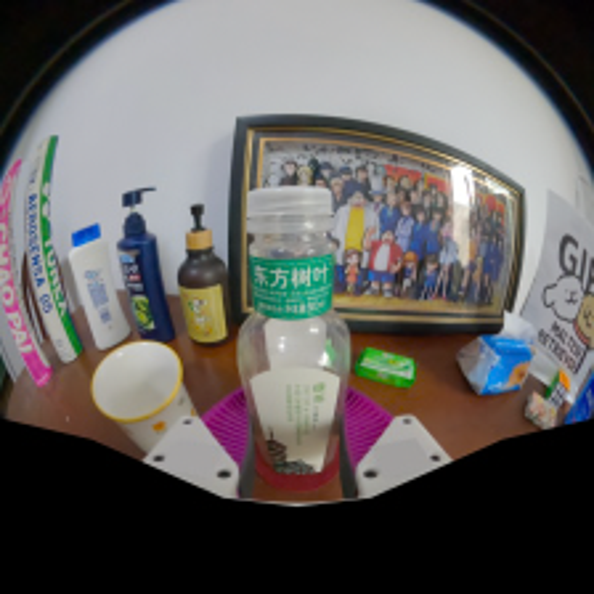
**Where along the depth axis is the blue pump bottle seen at (141, 266), counting from the camera?**
Roughly 26.1 centimetres from the viewpoint.

**Need the closer of the small amber bottle seen at (205, 287) and point (258, 399) to the camera.**
I'd say point (258, 399).

**In this picture, how far from the camera is the green packet seen at (388, 367)?**
28.3 centimetres from the camera.

